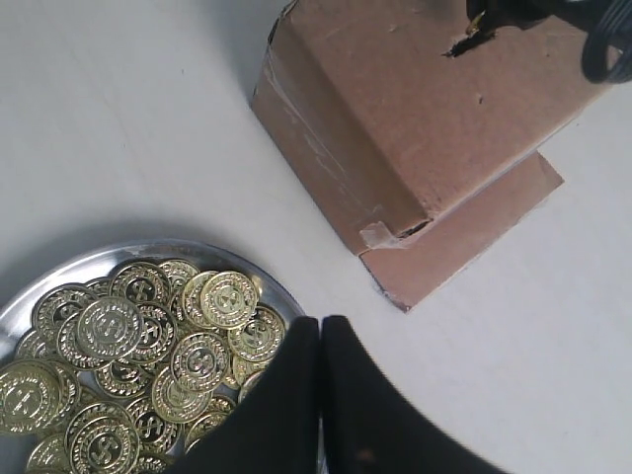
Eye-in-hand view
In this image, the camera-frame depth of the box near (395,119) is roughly 248 millimeters.
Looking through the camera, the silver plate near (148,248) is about 286 millimeters away.
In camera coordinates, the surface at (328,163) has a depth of 288 millimeters.
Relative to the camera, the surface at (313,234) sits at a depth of 332 millimeters.
